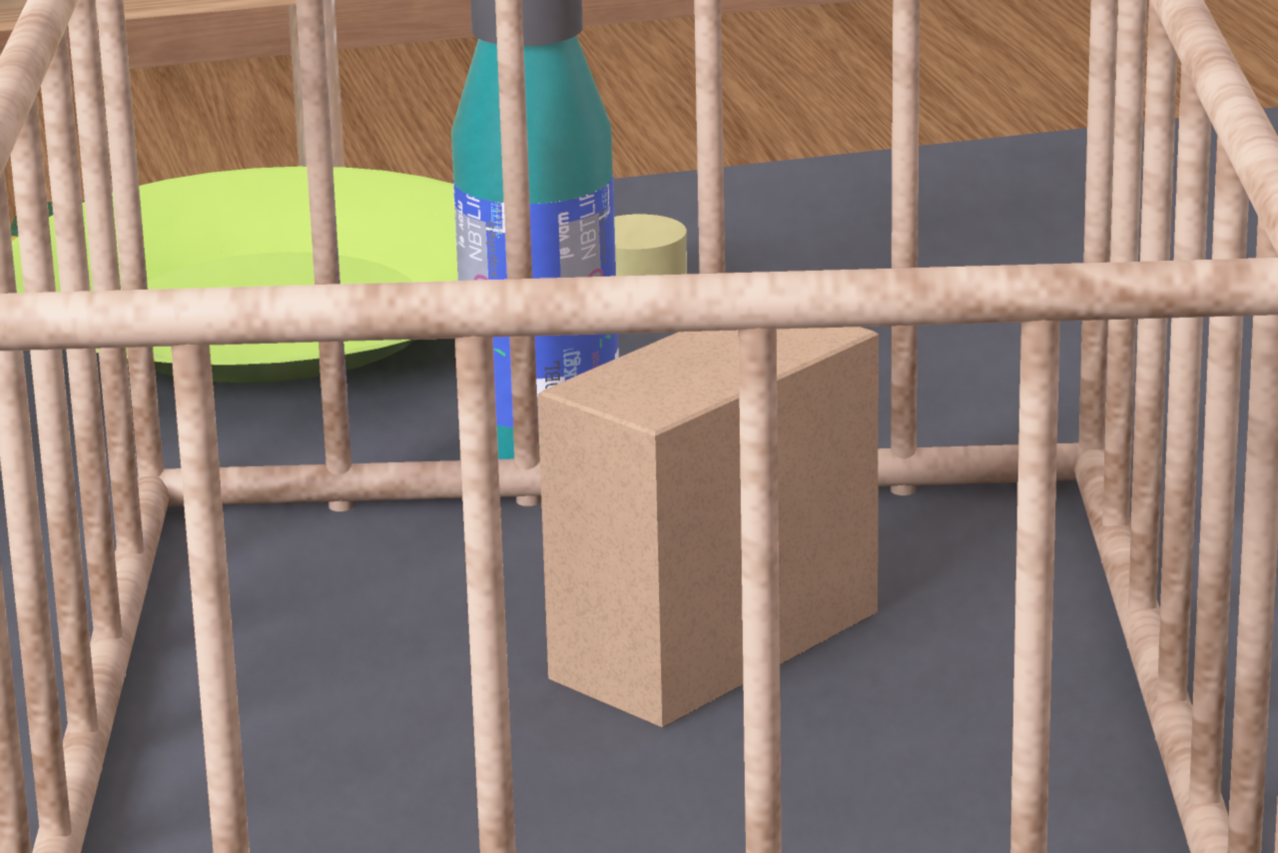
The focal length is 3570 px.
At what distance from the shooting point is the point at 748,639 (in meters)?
0.669

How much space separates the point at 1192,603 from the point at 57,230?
30.2cm

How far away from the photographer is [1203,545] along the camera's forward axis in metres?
0.771

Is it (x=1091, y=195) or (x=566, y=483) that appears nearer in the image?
(x=566, y=483)

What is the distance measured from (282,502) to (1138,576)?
0.241 m

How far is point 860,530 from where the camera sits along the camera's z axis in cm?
89.5

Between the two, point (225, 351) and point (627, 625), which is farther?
point (225, 351)

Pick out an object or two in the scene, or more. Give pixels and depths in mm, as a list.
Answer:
- box [680,513]: 840 mm

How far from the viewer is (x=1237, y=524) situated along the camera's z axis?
953 mm

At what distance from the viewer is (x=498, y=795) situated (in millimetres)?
681

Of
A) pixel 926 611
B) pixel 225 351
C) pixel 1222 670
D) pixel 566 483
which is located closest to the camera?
pixel 1222 670

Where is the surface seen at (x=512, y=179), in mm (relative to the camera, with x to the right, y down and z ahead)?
(-33, -65, 937)

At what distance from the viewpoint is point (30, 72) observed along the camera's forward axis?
2.516ft

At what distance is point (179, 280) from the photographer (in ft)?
3.695

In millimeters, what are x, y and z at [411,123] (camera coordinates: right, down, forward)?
(-265, -353, 4152)

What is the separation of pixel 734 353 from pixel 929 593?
0.095 metres

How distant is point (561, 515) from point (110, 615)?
11.7 cm

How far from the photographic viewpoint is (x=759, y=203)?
1.189 m
